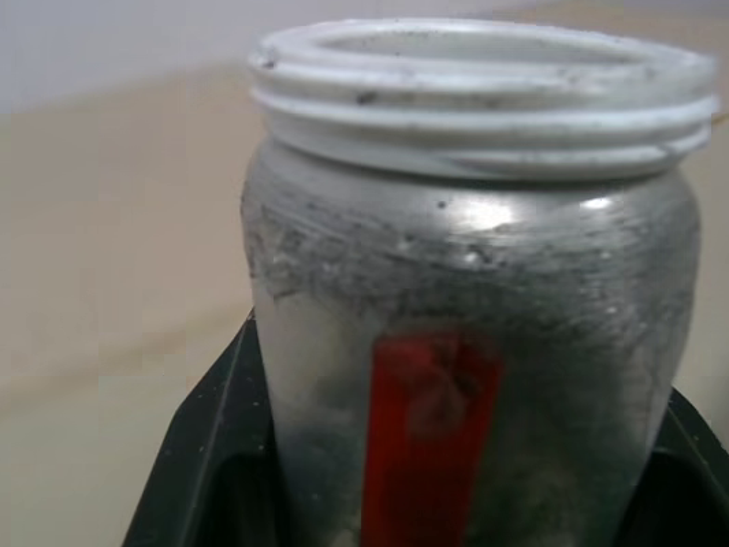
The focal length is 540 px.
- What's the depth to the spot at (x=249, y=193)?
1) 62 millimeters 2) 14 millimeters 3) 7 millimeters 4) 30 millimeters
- 1) 62 millimeters
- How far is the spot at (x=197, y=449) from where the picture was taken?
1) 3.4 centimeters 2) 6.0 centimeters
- 2) 6.0 centimeters
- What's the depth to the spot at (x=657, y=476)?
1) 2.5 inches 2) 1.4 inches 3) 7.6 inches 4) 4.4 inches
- 1) 2.5 inches
